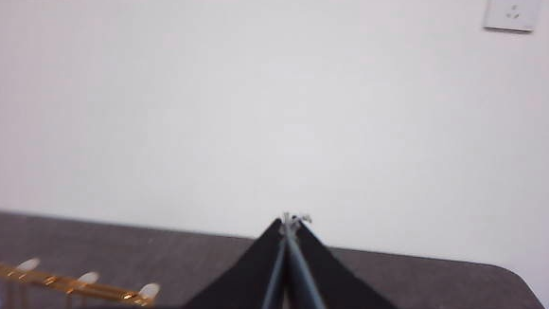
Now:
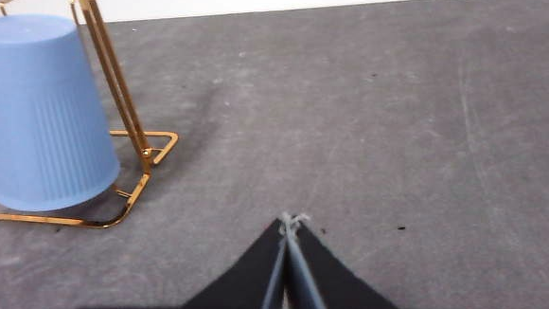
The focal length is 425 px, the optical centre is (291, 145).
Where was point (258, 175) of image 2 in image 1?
out of view
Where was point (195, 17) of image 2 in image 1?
[204, 234]
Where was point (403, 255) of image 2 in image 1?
out of view
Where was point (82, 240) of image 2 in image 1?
out of view
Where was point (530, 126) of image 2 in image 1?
out of view
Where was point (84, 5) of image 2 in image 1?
out of view
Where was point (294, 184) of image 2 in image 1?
out of view
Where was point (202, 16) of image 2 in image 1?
[209, 233]
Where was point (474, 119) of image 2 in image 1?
out of view
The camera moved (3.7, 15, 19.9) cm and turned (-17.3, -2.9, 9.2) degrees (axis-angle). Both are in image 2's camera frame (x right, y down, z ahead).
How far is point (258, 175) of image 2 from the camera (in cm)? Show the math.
In image 1: out of view, so can't triangulate
Depth by eye ~ 35.2 cm
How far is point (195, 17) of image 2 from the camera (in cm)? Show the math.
In image 1: (204, 234)
Lens distortion: small
Corrected for the turn = (204, 234) rotated by (17.3, 2.9, -9.2) degrees = (233, 115)
Shift in y = 115 - 17 = 98 px
Pixels from centre = 115 - 145 = -30 px
Depth = (focal length * move down - pixels from centre * move ahead) / shift = (425 * 15 - (-30) * 19.9) / 98 = (6375 - (-597)) / 98 = 6972 / 98 = 71.1 cm
